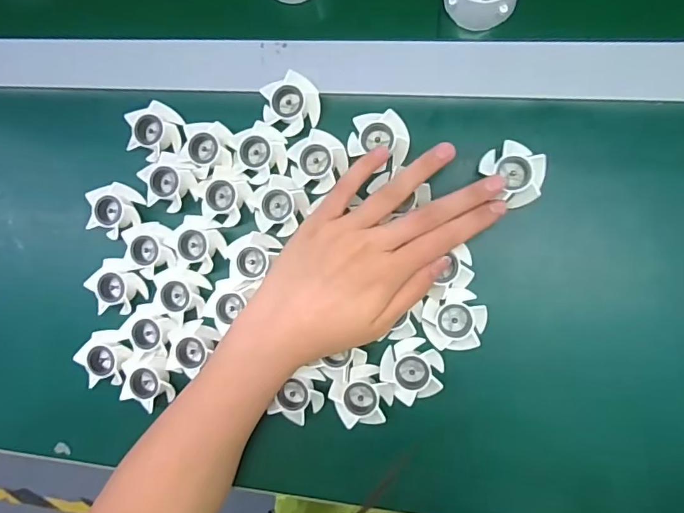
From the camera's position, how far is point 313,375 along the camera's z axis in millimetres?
347

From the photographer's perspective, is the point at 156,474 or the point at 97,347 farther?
the point at 97,347

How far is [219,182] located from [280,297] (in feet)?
0.344

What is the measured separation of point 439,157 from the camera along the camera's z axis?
1.009 ft

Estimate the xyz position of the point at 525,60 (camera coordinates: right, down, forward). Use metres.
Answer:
(0.143, -0.152, 0.372)

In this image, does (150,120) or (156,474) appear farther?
(150,120)

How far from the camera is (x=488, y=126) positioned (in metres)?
0.337

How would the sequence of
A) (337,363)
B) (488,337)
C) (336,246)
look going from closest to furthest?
(336,246) → (337,363) → (488,337)

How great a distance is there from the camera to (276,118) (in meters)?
0.339

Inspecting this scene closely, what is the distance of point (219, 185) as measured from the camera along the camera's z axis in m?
0.350

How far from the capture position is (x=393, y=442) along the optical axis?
373mm

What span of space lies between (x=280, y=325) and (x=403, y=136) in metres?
0.151

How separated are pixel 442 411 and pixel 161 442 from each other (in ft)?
0.673

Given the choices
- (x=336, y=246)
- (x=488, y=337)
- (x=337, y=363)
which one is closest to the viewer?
(x=336, y=246)

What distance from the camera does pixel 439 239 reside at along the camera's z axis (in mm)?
300

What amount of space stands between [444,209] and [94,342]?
27.2 centimetres

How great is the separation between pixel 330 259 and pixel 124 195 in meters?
0.178

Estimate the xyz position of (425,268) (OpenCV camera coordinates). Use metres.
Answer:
(0.053, 0.007, 0.305)

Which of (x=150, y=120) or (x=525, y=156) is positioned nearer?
(x=525, y=156)

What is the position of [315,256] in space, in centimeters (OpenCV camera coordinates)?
(-1.6, 0.0, 29.6)

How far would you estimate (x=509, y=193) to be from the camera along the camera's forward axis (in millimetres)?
318

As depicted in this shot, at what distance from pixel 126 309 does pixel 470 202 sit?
0.878 feet

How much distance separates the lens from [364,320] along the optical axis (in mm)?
297
